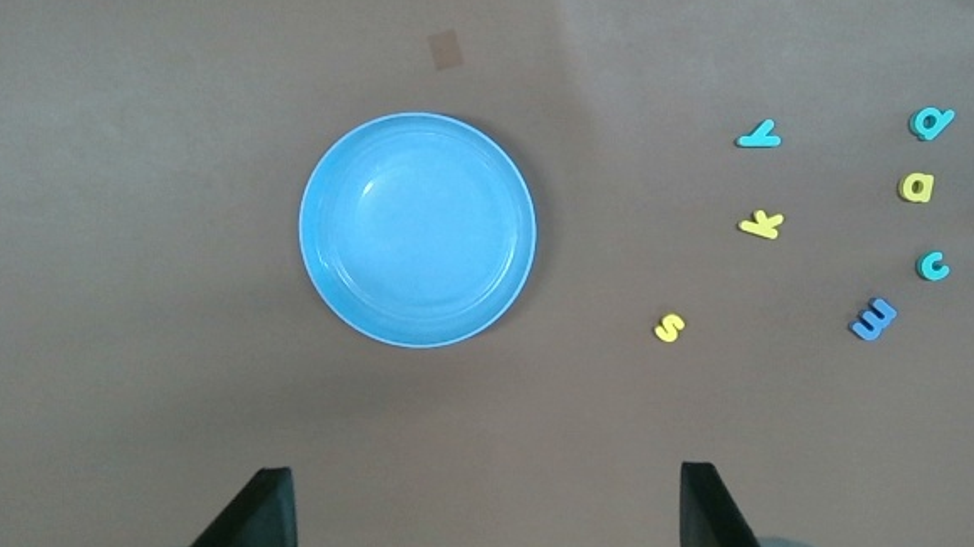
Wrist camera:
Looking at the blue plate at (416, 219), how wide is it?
19.6 cm.
